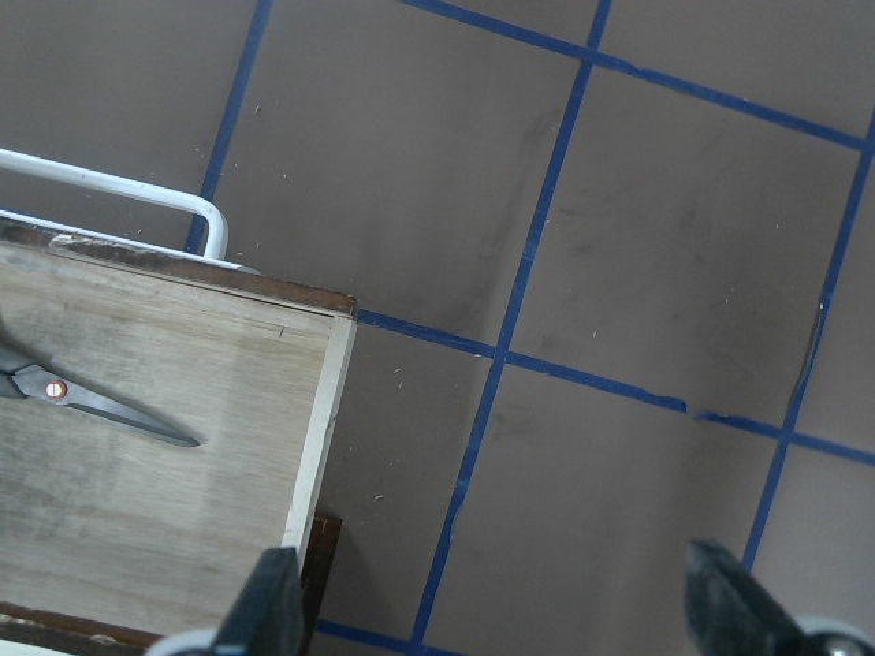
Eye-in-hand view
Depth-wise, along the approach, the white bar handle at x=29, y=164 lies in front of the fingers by 16.9 centimetres.
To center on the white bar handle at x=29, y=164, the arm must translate left.
